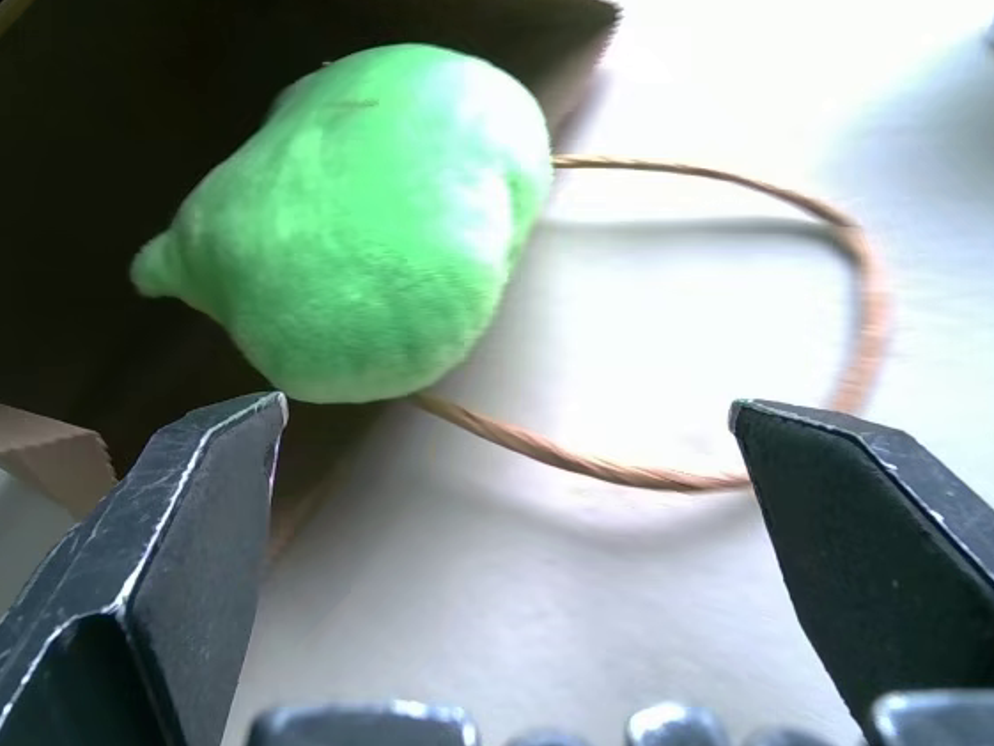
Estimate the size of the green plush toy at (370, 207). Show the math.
Actual size ≈ 8.4 cm
Edges: (257, 368), (476, 58)
Size in the image = √((476 - 257)² + (368 - 58)²) = 380 px
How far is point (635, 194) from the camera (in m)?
0.19
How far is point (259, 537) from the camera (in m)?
0.09
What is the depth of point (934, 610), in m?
0.06
